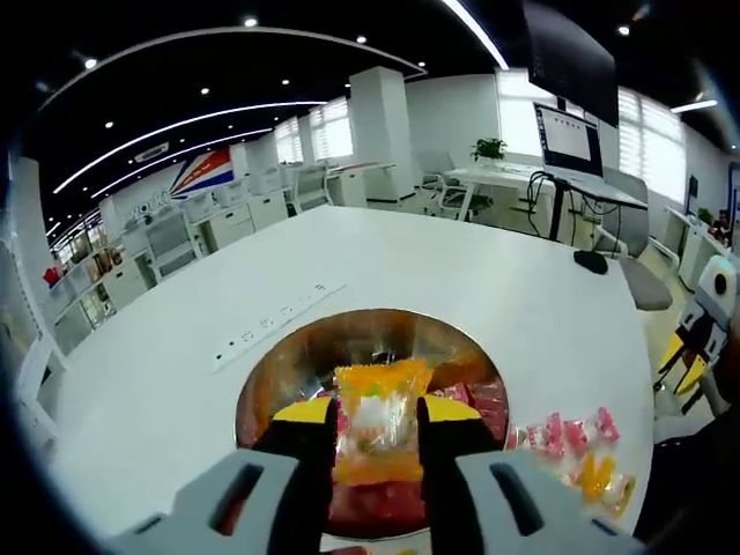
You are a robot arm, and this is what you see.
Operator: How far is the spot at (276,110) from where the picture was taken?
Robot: Around 4676 millimetres.
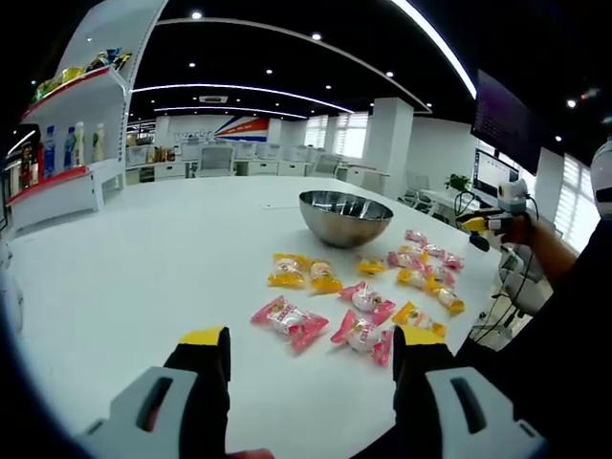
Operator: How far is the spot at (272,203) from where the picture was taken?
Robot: Around 651 millimetres.
